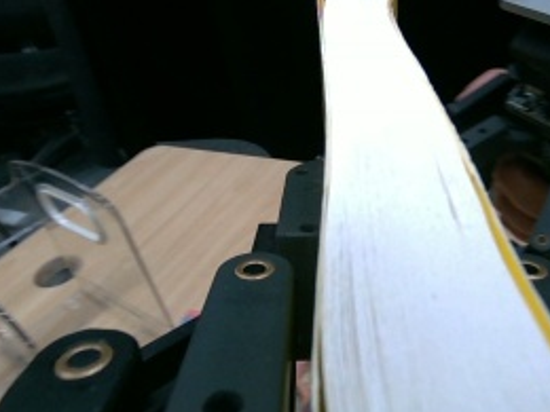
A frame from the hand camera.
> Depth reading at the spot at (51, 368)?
6.5 cm
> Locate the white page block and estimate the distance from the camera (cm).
(392, 275), 6.8 cm
